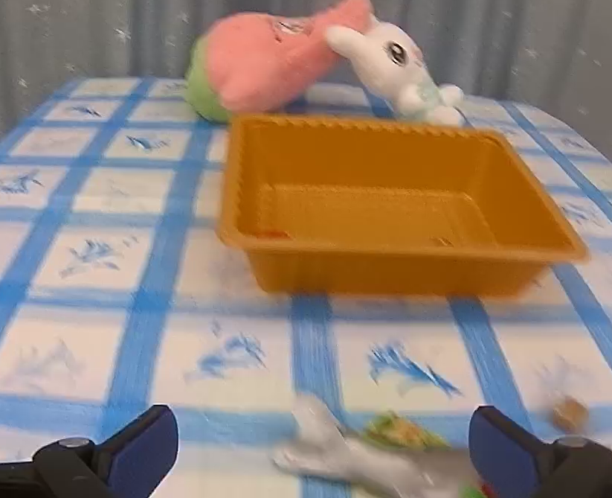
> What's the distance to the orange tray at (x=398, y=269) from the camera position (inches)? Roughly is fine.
15
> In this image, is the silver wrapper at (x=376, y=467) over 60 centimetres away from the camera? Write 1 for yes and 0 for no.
0
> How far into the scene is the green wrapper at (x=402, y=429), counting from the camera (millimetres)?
294
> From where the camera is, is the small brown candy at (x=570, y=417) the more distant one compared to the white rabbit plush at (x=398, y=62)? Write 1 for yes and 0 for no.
0
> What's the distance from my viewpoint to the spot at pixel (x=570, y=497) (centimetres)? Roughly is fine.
7
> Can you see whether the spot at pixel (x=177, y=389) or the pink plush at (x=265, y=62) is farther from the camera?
pink plush at (x=265, y=62)
